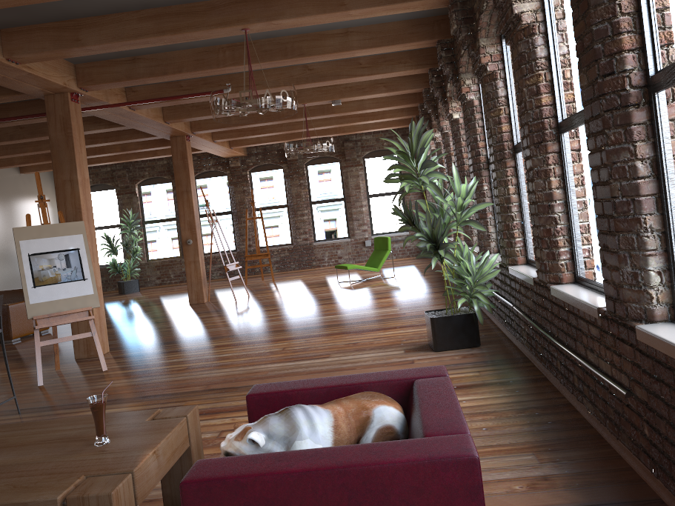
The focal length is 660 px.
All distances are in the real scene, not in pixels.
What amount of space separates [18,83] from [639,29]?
6.31 meters

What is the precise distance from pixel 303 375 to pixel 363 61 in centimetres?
479

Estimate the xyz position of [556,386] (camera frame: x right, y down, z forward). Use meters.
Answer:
(1.45, 0.88, 4.38)

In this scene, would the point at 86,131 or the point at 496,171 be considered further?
the point at 86,131

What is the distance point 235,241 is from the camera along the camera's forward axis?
55.6 ft

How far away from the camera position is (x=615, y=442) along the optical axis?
329 cm

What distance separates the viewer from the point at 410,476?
1.87m

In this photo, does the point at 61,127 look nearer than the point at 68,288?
No

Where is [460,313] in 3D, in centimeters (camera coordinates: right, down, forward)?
(111, 55, 595)

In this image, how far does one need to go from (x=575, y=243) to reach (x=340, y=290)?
24.9 feet

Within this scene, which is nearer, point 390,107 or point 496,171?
point 496,171

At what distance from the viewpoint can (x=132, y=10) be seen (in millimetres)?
5914

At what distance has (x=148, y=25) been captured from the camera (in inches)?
234

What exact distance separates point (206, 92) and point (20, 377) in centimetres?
392

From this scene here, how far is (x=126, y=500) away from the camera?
2127 mm

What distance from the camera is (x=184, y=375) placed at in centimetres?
618

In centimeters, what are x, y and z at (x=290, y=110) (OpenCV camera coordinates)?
(-46, -139, 630)

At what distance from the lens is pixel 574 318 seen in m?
3.79

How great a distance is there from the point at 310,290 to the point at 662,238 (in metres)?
9.48

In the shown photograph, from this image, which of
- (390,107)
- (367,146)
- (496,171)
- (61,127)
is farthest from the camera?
(367,146)

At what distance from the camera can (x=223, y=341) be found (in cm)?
773

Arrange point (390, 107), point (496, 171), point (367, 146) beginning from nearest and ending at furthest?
point (496, 171) < point (390, 107) < point (367, 146)

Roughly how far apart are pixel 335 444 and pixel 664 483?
1.42m
